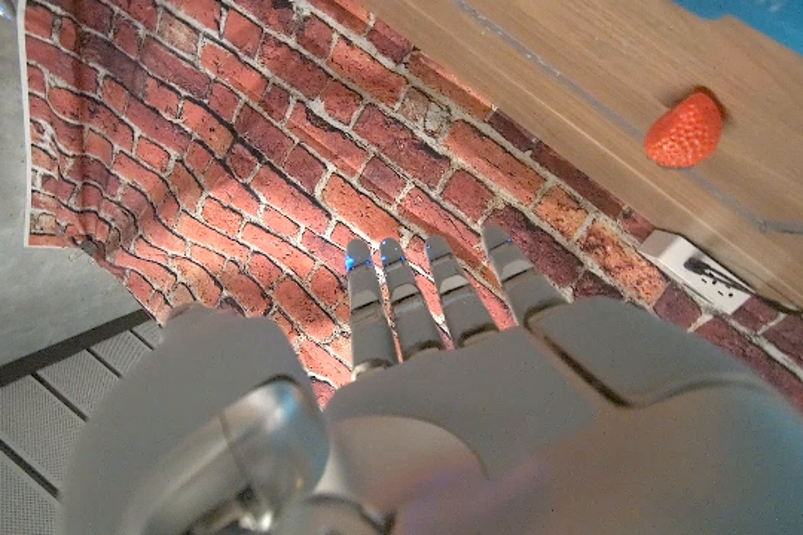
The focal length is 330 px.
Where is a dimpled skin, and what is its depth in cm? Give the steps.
Pixel: (683, 130)
Edge pixels: (668, 111), (708, 157)
Size in the image = √((708 − 668)² + (157 − 111)²) = 61 px
Real size ≈ 4.1 cm
Depth = focal length × real size ÷ size in the image = 330 × 4.1 ÷ 61 = 22.2 cm
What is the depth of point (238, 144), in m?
0.726
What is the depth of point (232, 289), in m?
0.814
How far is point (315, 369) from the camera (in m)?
0.752
